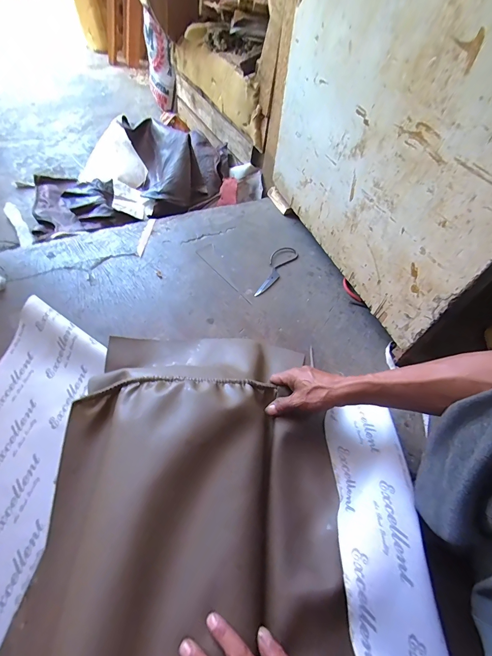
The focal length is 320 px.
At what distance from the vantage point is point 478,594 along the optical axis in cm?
38.4

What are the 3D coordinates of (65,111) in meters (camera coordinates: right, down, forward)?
(-0.775, -0.929, 1.354)

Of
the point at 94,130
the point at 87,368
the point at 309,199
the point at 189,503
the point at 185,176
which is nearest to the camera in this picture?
the point at 189,503

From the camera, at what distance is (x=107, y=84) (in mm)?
1491

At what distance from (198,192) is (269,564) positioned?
98.9 cm

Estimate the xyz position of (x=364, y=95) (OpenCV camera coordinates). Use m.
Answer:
(0.194, -0.379, 0.513)

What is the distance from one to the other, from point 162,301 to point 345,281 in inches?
16.65

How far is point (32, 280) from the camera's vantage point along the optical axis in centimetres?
69.7

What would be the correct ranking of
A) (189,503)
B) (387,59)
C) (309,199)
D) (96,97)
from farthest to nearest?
1. (96,97)
2. (309,199)
3. (387,59)
4. (189,503)

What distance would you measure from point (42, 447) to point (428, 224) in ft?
2.332

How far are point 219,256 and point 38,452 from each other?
1.771ft

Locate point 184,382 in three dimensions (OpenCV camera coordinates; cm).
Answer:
(-9.3, 8.3, 47.9)

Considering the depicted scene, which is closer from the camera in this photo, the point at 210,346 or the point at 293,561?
the point at 293,561

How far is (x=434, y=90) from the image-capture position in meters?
0.411

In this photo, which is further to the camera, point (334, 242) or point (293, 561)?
point (334, 242)

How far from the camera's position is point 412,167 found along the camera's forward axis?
473mm

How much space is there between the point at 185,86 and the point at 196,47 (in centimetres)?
21.1

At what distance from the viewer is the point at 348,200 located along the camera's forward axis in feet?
2.057

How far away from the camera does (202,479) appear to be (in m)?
0.413

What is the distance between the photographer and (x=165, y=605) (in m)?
0.353

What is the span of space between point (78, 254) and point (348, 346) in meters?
0.656

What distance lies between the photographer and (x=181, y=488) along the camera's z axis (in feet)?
1.318
